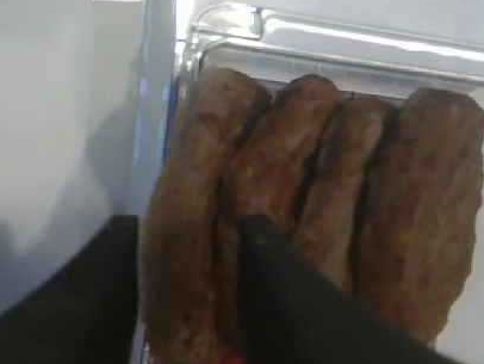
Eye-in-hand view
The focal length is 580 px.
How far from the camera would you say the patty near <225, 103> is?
about 6.0 inches
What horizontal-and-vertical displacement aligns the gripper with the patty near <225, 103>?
right by 0.4 inches, up by 0.8 inches
